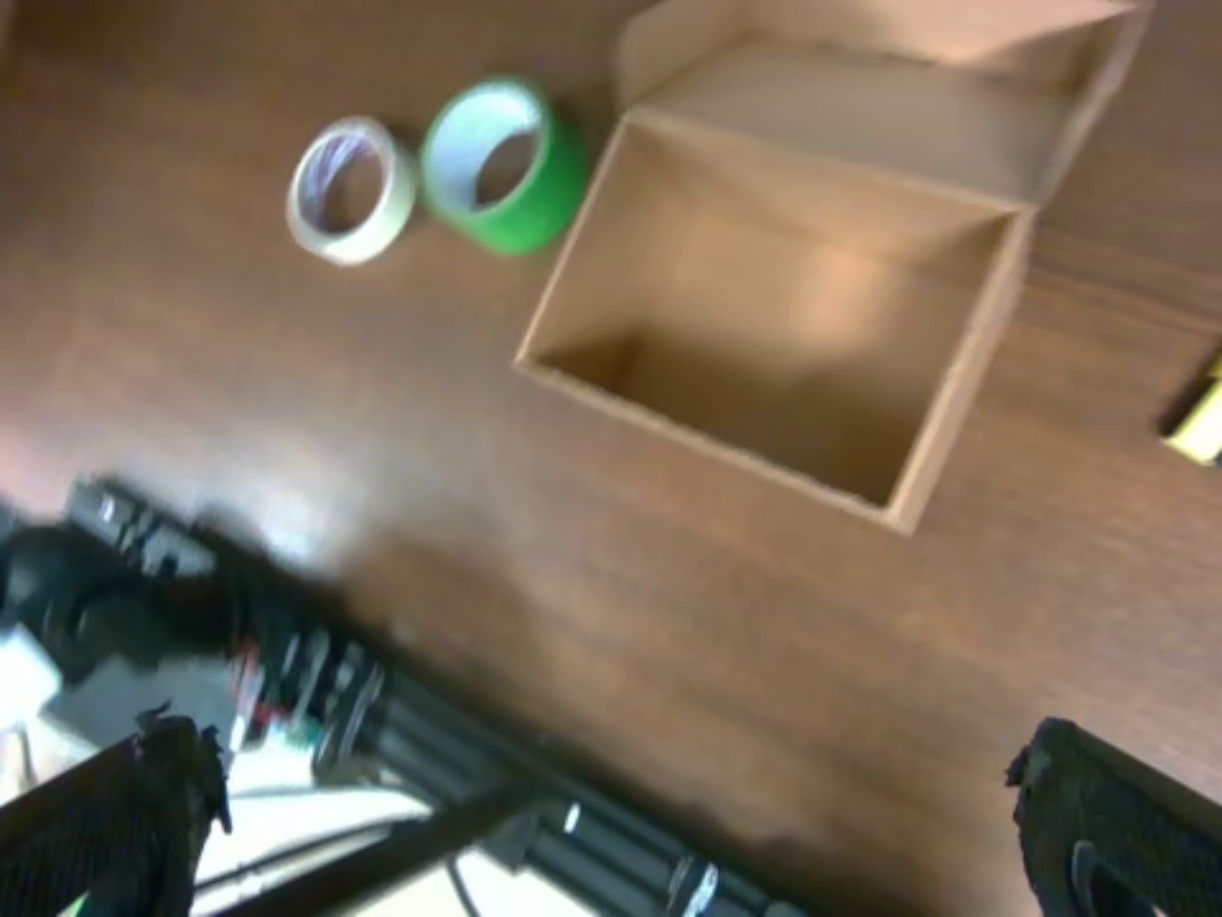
Horizontal move in the image needed to bring the white tape roll to the box at <787, 281>: right.
The vertical direction in the picture that takes the box at <787, 281> to the white tape roll is up.
